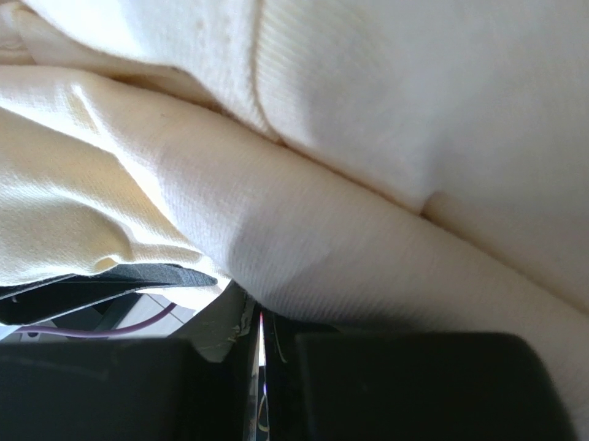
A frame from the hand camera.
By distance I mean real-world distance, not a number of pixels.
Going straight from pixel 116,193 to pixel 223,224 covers 44 millimeters.
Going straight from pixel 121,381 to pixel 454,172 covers 79 millimeters.
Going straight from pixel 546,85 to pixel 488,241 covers 34 millimeters.
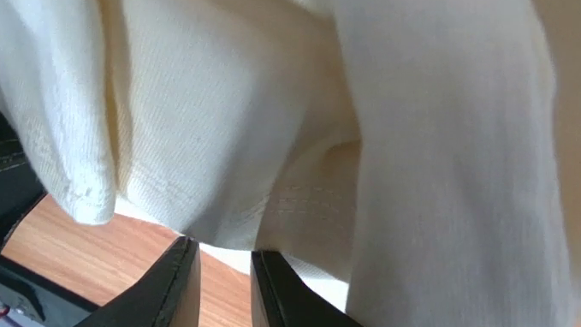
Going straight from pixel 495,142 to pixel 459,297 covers 29 millimeters.
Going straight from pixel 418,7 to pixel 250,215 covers 59 millimeters.
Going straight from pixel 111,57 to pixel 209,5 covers 22 millimeters.
